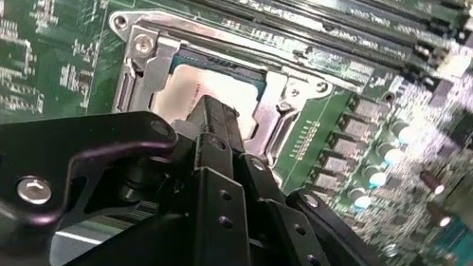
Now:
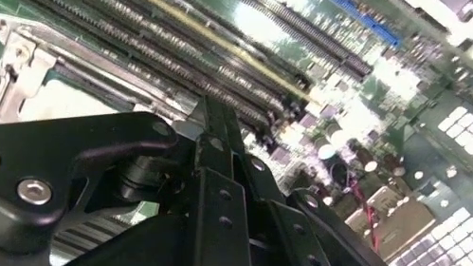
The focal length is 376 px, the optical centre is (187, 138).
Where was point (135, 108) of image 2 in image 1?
[266, 77]
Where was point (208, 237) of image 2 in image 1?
on the gripper
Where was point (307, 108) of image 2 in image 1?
[469, 27]
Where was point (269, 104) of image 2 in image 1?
[415, 38]
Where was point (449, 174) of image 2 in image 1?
out of view
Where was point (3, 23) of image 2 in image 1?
[122, 20]
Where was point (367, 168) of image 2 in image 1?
out of view
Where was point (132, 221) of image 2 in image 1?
hidden
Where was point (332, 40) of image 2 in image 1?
out of view
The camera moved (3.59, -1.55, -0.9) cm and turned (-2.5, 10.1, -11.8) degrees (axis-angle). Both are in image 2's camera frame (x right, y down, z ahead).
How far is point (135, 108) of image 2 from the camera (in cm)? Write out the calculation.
Same point in image 1: (266, 77)
Lens distortion: small
With the camera's turn undone = (266, 77) rotated by (2.5, -10.1, 11.8) degrees = (212, 72)
Shift in x = 212 - 135 = 77 px
Pixels from centre = 212 - 187 = 25 px
Depth = (focal length * move right - pixels from centre * move ahead) / shift = (376 * 3.59 - 25 * (-0.9)) / 77 = (1349.84 - (-22.5)) / 77 = 1372.34 / 77 = 17.8 cm
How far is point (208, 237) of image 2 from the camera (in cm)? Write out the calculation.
Same point in image 1: it moves with the camera, so can't triangulate
Depth: about 7.5 cm
